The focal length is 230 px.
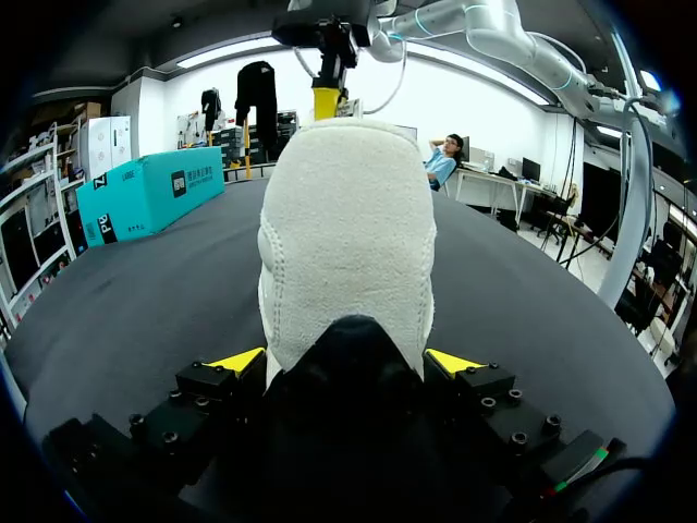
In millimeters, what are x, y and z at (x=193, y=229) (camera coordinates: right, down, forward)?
(-269, -66, 335)

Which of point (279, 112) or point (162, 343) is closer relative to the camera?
point (162, 343)

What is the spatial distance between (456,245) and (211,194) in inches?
25.06

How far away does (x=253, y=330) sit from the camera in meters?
0.15

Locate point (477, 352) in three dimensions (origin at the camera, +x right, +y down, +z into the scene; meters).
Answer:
(0.088, 0.057, 0.129)

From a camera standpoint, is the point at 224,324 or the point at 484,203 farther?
the point at 484,203

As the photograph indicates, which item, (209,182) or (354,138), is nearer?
(354,138)

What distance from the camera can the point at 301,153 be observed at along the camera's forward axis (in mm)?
75

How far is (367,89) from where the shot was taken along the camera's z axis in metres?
2.43

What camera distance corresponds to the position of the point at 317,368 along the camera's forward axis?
0.07 m

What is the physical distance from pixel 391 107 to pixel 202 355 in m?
3.42

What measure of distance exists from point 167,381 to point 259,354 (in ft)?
0.26

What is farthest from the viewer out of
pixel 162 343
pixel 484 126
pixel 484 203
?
pixel 484 203

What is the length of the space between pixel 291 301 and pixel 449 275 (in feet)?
0.61

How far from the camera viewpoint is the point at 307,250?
0.252 feet

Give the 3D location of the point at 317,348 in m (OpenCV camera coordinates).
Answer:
(-0.010, 0.027, 0.074)

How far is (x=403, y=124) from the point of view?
2.72 m

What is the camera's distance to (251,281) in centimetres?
20.1

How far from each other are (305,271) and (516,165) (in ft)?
15.44

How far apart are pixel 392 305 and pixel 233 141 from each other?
299.1 cm

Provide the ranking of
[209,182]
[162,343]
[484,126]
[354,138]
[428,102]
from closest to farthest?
[354,138]
[162,343]
[209,182]
[428,102]
[484,126]

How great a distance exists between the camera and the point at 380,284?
7.7 cm

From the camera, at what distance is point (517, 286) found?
19.7 centimetres
